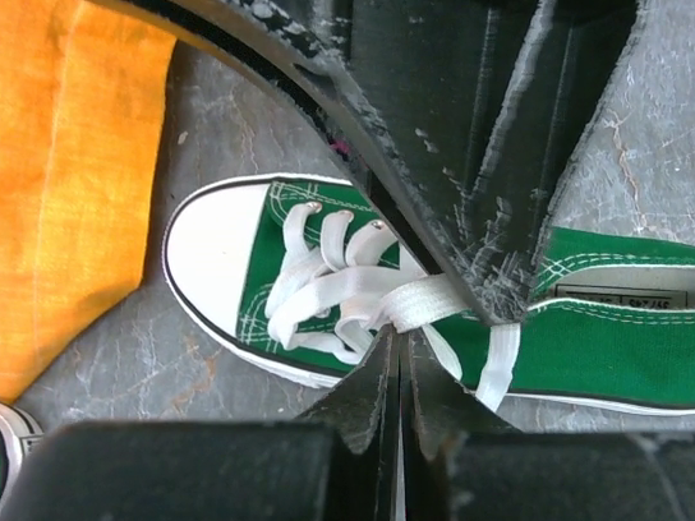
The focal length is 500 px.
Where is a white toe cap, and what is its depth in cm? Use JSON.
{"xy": [211, 235], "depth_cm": 22.2}
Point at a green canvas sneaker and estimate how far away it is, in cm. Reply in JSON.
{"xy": [285, 264], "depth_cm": 20.8}
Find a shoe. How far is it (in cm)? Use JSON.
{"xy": [14, 430], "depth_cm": 24.8}
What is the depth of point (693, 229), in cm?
21.9
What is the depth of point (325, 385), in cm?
22.2
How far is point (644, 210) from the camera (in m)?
0.225
